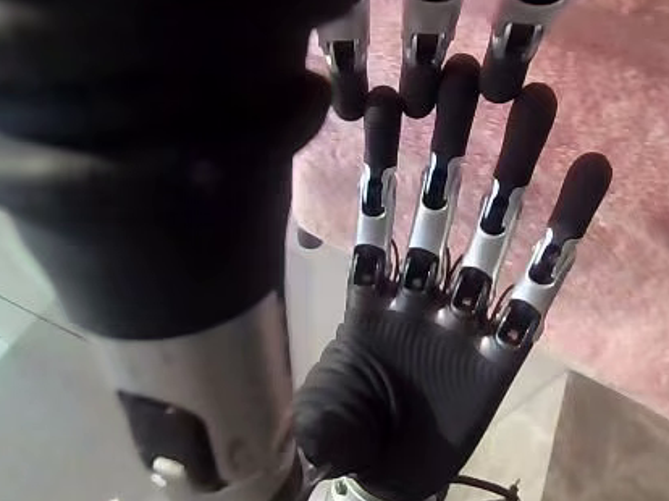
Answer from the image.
(1) Please tell me the depth of the surface at [254, 466] as seen from the camera.
Solution: 3.3 inches.
(2) Distance of the surface at [566, 239] from the lens?
Solution: 6.8 inches.
(3) Between the surface at [254, 466] and the surface at [603, 88], what's the distance?
Solution: 8.1 inches.
(4) How far away from the viewer does the surface at [634, 10] sit?
Solution: 6.9 inches.
